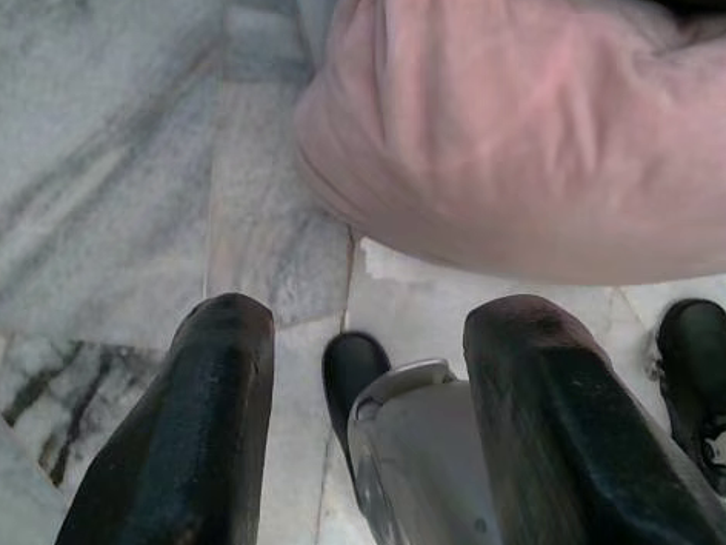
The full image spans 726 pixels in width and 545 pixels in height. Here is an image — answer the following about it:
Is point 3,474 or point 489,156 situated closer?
point 489,156

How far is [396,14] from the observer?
0.938 feet

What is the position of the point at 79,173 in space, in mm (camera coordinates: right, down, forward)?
(-290, -102, 621)

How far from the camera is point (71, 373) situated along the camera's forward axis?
62.9 centimetres

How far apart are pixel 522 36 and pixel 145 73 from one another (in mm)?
444

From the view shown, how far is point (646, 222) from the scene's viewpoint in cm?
34.0

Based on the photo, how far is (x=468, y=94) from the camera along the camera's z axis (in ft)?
0.982

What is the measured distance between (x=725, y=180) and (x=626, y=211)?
4.6 cm

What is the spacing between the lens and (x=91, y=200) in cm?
62.2

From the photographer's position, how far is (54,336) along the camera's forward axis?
627 millimetres

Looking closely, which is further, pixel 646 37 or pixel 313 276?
pixel 313 276

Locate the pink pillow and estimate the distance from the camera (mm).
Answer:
(569,114), 309 mm

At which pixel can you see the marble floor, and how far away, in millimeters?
(60, 147), 619 millimeters

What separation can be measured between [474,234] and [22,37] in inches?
20.72

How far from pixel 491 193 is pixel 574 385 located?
27.1 cm

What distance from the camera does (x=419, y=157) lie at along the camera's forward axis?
12.74 inches

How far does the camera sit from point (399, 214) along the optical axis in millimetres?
390

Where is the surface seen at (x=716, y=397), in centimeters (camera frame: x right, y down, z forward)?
(33.0, 11.7, 60.0)
